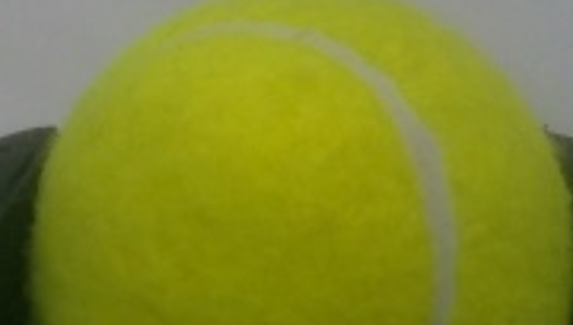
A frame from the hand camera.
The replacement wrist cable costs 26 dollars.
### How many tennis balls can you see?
Just one

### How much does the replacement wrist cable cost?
26 dollars

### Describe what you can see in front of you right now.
A bright yellow-green tennis ball with a pale curved seam fills most of the view. Dark shapes show at the left and right edges, and the background is plain grey.

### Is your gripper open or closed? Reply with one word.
Open

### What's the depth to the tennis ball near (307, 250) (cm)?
5.8

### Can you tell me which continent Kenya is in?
Kenya is in Africa.

